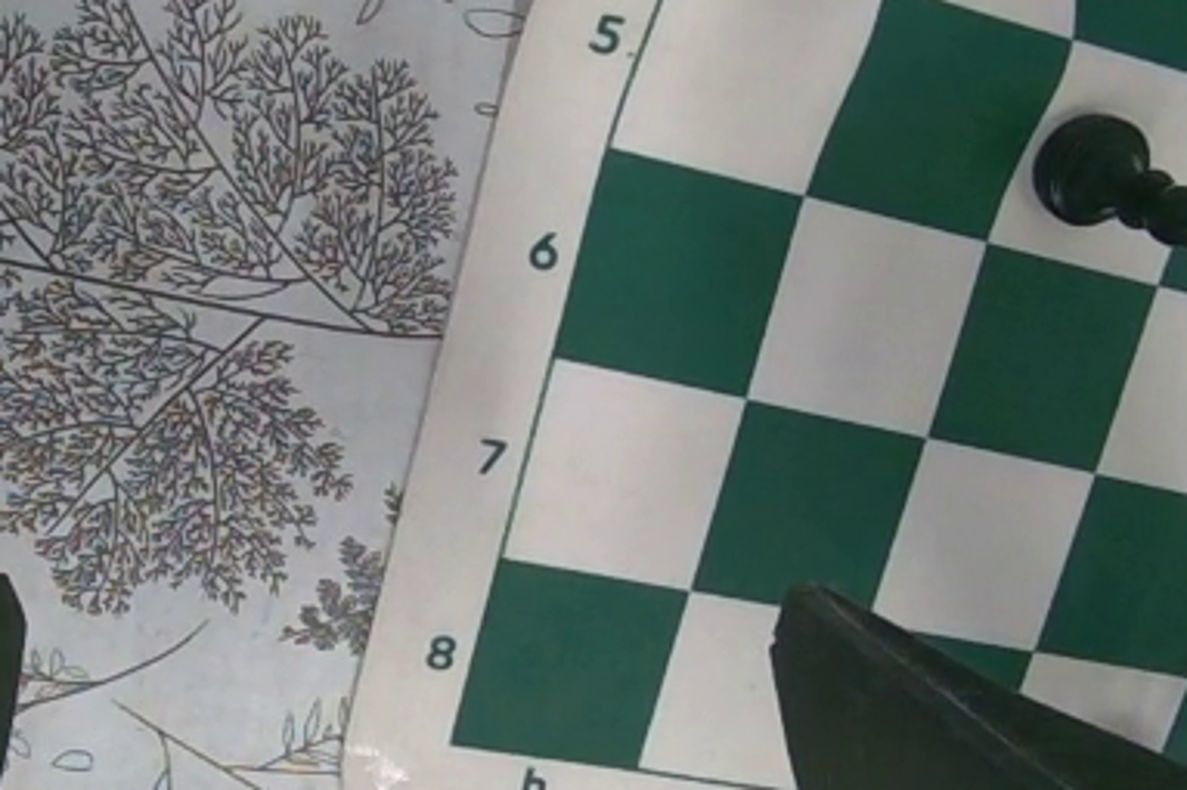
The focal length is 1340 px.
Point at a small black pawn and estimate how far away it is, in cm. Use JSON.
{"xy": [1104, 181], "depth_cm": 23.1}
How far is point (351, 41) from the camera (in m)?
0.216
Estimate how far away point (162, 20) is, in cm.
21.1
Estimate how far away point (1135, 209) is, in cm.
22.8
